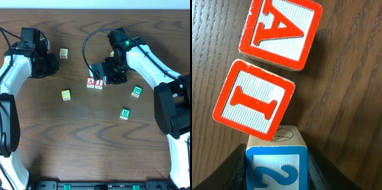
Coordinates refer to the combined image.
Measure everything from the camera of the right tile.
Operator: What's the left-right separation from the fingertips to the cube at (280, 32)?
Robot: 0.003 m to the right
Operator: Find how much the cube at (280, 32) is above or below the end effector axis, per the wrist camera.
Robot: 0.065 m up
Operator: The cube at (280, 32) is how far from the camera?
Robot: Approx. 0.073 m
